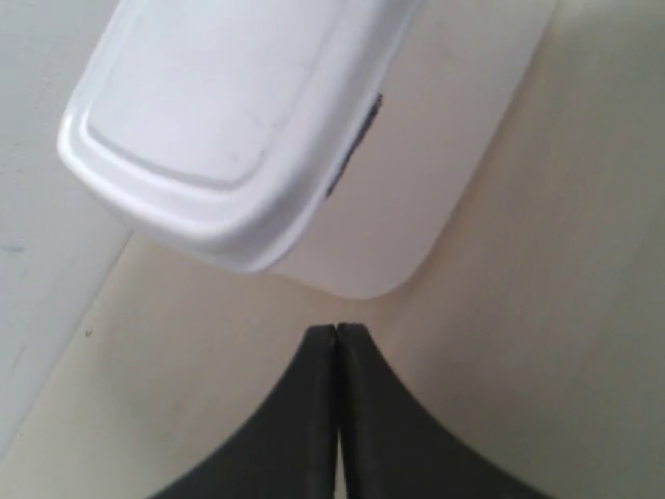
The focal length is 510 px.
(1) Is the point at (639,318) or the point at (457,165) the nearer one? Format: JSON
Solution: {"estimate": "point at (639,318)"}
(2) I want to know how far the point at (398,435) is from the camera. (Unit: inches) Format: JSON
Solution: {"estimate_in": 2.9}
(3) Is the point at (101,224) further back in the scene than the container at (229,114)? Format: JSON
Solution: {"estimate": true}
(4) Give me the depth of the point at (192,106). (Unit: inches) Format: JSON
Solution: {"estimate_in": 5.5}
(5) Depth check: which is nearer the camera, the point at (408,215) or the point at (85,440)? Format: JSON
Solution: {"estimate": "point at (408,215)"}
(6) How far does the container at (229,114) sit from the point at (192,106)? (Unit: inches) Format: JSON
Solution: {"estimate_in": 0.7}
